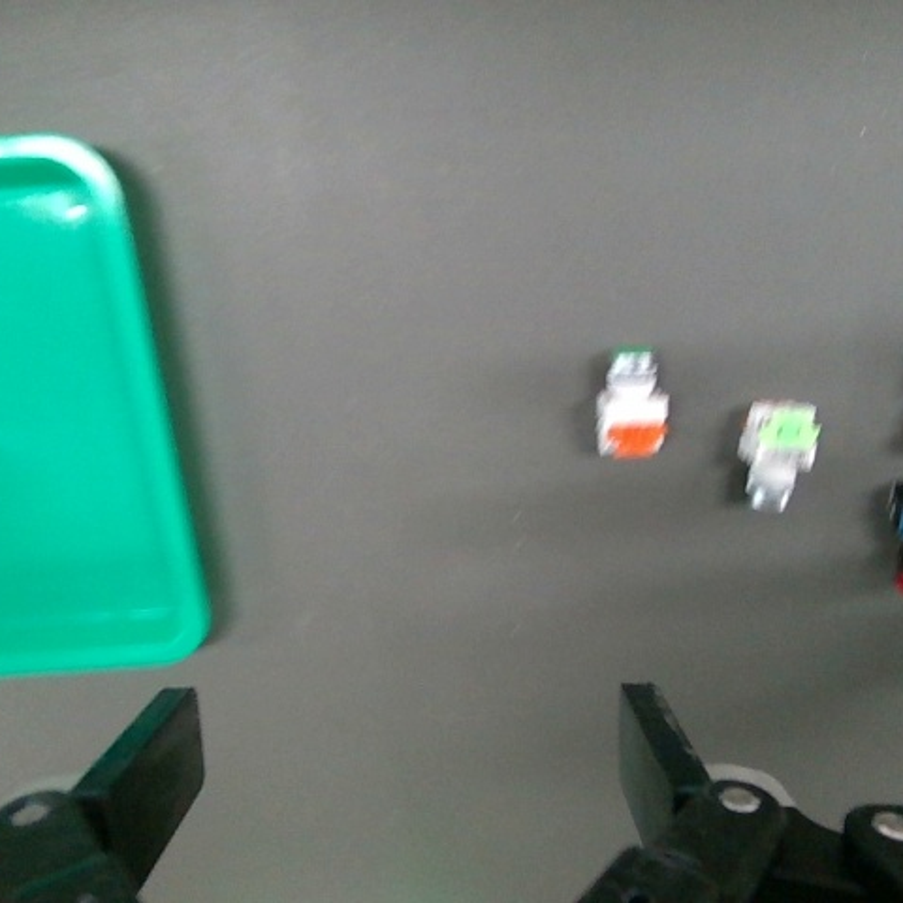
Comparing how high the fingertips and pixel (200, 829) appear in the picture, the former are higher.
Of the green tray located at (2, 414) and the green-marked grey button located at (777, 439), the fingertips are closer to the green-marked grey button.
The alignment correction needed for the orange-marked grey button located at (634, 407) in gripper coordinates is 11.6 centimeters right and 6.9 centimeters up.
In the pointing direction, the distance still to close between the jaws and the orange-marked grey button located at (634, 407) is 28.5 centimeters.
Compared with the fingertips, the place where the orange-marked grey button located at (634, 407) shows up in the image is higher.
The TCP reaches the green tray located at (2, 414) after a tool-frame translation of 28.5 centimeters left, 6.4 centimeters up and 30.9 centimeters forward.
